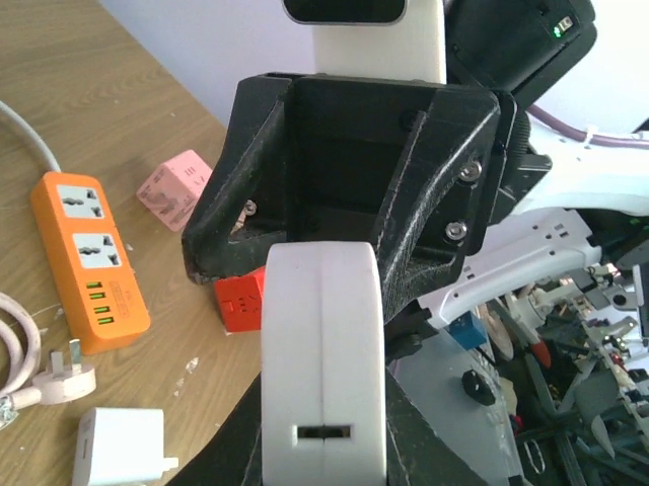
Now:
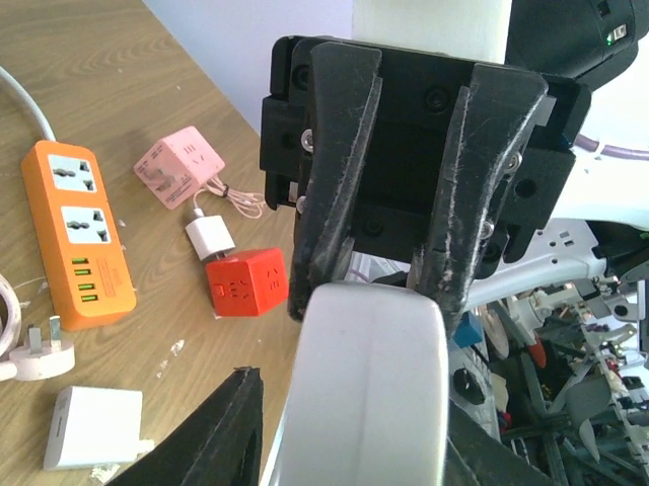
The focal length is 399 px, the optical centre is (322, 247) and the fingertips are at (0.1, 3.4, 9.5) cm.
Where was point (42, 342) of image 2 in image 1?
[63, 366]
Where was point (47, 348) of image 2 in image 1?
[68, 372]
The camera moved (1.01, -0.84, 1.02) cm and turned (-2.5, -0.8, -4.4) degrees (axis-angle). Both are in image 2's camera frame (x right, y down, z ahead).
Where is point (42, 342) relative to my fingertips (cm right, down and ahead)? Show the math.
Same point in image 1: (63, 366)
Lens distortion: small
With the camera's turn undone = (63, 366) rotated by (2.5, 0.8, 4.4) degrees = (66, 327)
Parallax in x = 66 - 42 = 24 px
Pixels from centre = 66 - 322 = -256 px
Depth = (focal length * move right - pixels from centre * move ahead) / parallax = (399 * 1.01 - (-256) * 1.02) / 24 = (402.99 - (-261.12)) / 24 = 664.11 / 24 = 27.7 cm
Right of the camera ~ -19.8 cm
Down from the camera ~ 6.7 cm
From the fingertips = (right, down, depth) - fingertips = (-19.8, 6.7, 27.7) - (0.1, 3.4, 9.5) = (-19.9, 3.3, 18.2) cm
Would the fingertips close on that exact spot? no
